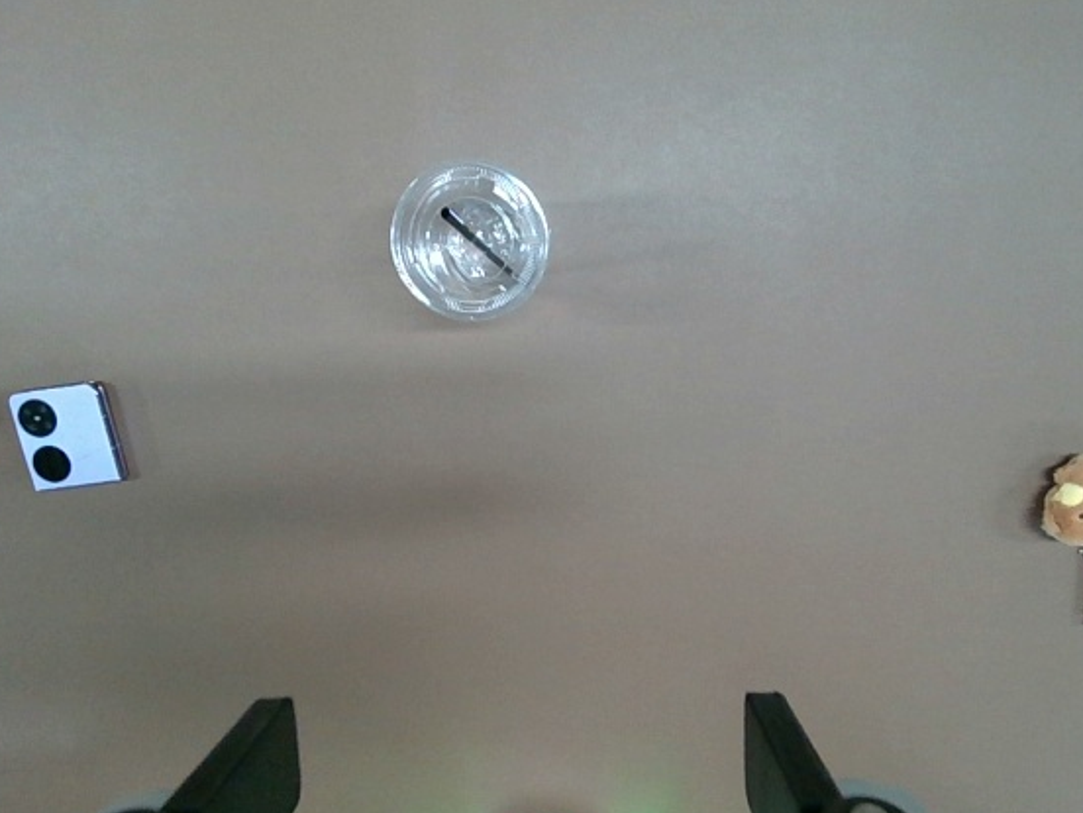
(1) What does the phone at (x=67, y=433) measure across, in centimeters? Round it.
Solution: 8 centimeters
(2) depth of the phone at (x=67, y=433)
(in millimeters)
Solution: 625 millimeters
